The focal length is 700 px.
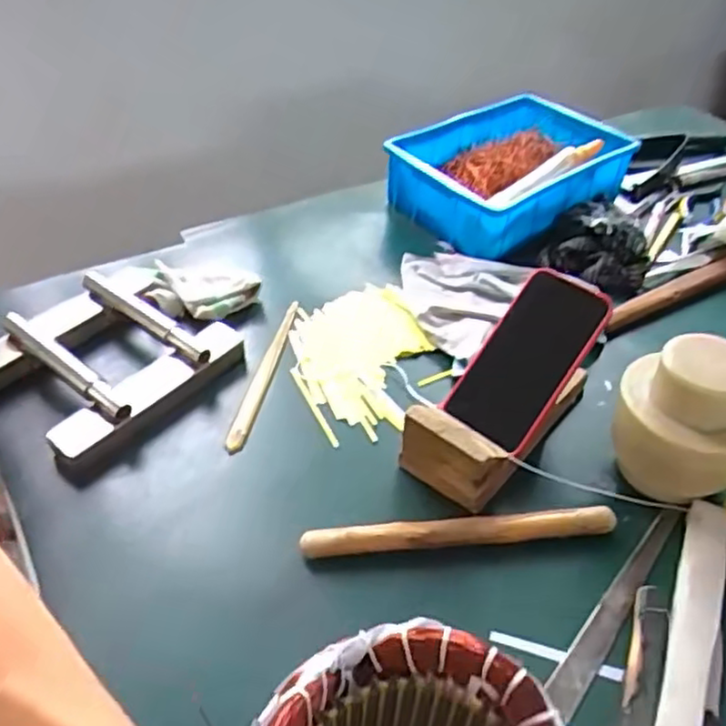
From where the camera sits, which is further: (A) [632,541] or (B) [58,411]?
(B) [58,411]

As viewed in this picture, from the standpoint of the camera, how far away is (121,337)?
0.727m

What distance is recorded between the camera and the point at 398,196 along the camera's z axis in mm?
897

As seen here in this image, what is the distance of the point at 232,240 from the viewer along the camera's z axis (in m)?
0.917

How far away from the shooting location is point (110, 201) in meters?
1.642

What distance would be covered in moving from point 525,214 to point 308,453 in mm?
418

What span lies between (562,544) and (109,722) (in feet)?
1.322

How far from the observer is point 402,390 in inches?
27.60

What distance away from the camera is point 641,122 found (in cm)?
126.6

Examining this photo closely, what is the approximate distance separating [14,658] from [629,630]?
1.369ft

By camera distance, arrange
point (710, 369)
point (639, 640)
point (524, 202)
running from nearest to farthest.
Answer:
point (639, 640) → point (710, 369) → point (524, 202)

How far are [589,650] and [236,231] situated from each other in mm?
651

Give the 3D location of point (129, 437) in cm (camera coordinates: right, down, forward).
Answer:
(-20.9, 6.6, 62.7)

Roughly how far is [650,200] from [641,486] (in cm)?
54.0

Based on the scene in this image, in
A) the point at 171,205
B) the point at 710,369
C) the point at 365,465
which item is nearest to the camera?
the point at 710,369

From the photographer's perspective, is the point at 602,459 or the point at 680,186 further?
the point at 680,186

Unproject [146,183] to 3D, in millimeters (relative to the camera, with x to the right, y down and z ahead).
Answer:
(-490, -406, 1580)

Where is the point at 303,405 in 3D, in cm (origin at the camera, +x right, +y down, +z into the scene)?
(-5.7, 4.0, 66.5)

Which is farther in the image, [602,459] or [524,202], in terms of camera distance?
[524,202]

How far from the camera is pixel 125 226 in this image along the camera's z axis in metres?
1.676

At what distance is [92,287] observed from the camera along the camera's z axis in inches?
27.51

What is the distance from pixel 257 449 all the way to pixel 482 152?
21.52 inches

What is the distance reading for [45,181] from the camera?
5.431 ft
